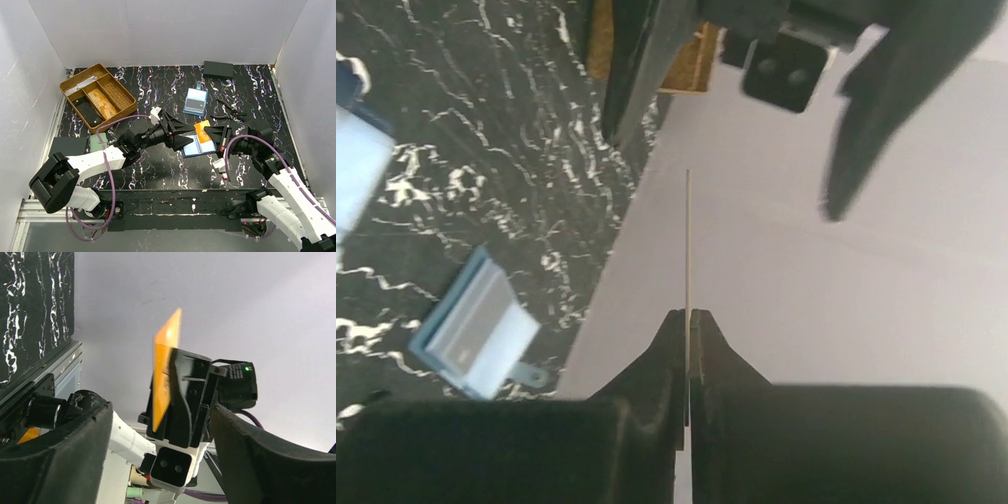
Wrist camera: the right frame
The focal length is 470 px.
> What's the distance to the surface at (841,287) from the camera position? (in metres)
I'd say 0.711 metres.
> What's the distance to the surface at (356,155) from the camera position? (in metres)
I'd say 0.275 metres.
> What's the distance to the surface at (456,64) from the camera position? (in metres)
I'd say 0.346 metres.
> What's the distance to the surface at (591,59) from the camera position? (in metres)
I'd say 0.512 metres.
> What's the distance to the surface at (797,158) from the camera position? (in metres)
I'd say 0.802 metres.
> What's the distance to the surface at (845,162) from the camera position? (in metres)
I'd say 0.134 metres.
